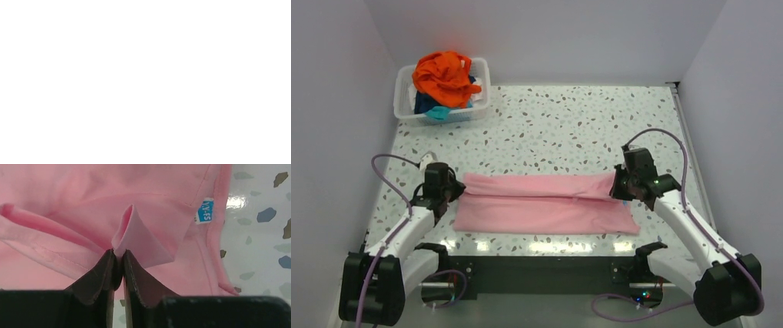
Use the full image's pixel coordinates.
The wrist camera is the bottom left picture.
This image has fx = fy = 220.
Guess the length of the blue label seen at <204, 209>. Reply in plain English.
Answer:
About 0.9 inches.
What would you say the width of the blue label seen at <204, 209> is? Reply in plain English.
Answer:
Just about 0.5 inches.
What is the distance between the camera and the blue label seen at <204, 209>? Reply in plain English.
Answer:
Looks like 7.7 inches.
